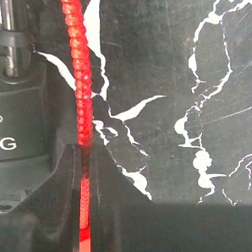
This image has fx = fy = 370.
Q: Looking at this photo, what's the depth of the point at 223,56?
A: 13.7 centimeters.
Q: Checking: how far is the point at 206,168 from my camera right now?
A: 18.3 centimeters.
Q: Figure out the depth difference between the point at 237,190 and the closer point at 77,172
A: 8.5 centimeters.
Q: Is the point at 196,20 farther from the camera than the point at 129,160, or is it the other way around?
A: The point at 129,160.
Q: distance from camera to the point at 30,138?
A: 13.0 centimeters.
